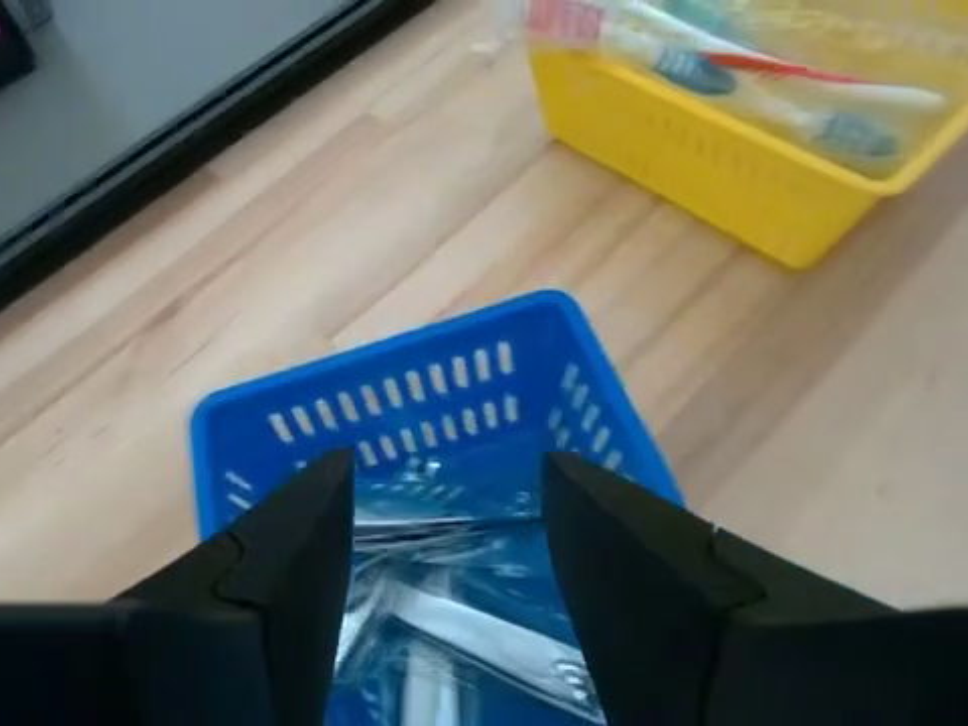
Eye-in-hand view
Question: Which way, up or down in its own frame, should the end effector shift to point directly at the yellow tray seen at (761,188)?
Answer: up

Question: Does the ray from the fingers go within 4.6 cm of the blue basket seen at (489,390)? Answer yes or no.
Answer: yes

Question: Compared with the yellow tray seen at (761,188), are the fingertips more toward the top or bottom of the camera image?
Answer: bottom

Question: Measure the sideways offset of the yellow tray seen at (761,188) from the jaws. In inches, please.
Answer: right: 4.5 in

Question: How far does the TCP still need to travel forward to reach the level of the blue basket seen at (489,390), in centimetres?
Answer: roughly 9.1 cm

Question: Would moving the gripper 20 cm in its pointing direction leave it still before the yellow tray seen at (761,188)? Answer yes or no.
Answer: no

